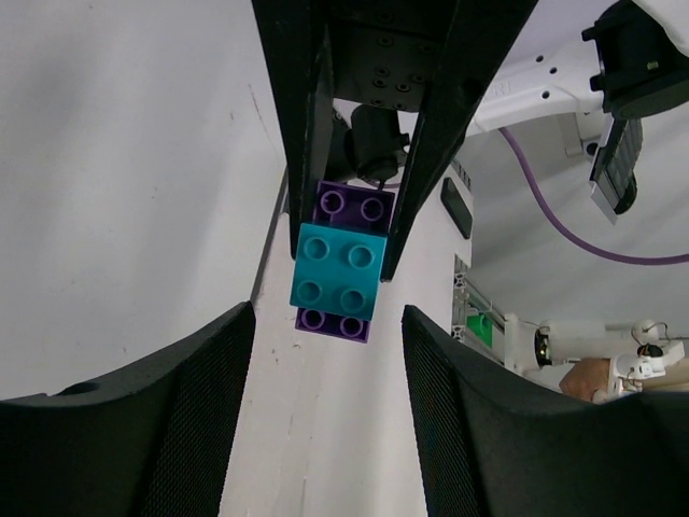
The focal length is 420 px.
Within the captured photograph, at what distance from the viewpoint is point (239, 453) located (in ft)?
1.354

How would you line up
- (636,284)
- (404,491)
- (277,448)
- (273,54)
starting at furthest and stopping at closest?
1. (636,284)
2. (404,491)
3. (277,448)
4. (273,54)

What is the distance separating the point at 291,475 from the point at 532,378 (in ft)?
2.644

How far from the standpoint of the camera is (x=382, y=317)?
67.2 centimetres

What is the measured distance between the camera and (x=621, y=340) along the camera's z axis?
36.66 inches

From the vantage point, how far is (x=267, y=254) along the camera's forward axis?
487mm

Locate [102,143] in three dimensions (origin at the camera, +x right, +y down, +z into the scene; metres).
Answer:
(-0.203, -0.099, 0.352)

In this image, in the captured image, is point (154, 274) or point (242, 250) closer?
point (154, 274)

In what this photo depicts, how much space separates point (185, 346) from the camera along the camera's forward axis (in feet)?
0.338

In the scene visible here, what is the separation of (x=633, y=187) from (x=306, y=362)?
81.8 cm

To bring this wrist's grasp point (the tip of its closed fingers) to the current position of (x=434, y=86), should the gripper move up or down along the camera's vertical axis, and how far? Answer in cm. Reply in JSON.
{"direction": "up", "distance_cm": 7.0}

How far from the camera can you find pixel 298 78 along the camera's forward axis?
131mm

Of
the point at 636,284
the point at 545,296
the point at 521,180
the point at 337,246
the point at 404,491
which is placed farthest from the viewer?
the point at 545,296

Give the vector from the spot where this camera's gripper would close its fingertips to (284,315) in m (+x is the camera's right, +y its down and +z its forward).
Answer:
(-0.062, 0.045, 0.341)

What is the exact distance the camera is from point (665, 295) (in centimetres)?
147.3

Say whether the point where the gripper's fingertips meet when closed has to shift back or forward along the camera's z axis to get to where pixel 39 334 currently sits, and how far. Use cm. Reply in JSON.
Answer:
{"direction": "forward", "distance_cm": 14.9}

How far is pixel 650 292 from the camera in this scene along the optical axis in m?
1.475

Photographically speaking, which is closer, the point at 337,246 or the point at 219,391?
the point at 219,391

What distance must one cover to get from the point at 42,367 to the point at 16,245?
0.089 m

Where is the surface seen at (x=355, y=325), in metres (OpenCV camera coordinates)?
(0.005, 0.026, 0.168)

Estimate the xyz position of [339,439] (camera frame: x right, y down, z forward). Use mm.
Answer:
(-4, 236, 554)

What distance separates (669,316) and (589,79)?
5.308ft

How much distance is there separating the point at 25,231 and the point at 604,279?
1620 mm

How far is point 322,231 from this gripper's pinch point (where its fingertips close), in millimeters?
28

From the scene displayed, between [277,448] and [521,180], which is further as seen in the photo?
[521,180]

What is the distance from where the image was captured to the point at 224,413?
0.116m

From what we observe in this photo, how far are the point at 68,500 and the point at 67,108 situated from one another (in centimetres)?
36.6
